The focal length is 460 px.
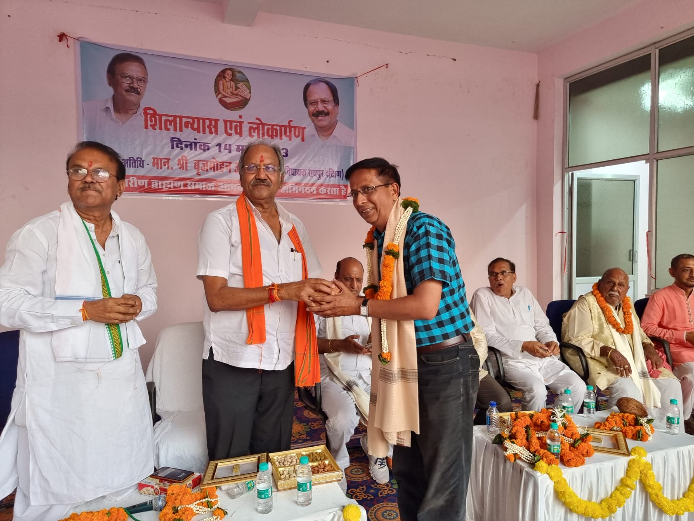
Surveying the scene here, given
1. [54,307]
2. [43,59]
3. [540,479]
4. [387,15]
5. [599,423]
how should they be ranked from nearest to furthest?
[54,307] → [540,479] → [599,423] → [43,59] → [387,15]

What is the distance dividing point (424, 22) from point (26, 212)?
4.09m

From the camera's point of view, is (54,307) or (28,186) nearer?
(54,307)

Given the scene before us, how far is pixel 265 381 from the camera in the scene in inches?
78.2

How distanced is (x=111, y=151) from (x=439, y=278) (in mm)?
1335

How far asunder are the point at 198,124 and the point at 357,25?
6.39 feet

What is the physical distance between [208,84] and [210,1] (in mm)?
733

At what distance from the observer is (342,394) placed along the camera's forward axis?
2.95 m

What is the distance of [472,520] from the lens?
2391mm

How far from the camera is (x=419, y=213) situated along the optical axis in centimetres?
188

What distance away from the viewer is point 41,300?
1.59 meters

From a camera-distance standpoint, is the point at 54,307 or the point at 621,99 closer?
the point at 54,307

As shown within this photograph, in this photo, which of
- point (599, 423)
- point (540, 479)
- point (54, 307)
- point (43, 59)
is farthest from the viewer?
point (43, 59)

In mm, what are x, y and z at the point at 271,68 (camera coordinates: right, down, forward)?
(-729, -1848, 4469)

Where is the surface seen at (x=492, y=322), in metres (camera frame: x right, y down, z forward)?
(1.17, 0.50, 3.74)

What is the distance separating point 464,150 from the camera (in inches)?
209

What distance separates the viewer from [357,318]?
345cm

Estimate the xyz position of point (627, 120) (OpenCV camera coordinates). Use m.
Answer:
(2.91, -1.45, 4.82)

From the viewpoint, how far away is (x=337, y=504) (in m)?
1.64

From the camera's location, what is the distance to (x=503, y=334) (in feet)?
12.2

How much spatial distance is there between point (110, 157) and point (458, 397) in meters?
1.62

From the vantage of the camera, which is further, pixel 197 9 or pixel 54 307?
pixel 197 9

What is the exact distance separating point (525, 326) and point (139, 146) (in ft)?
11.9
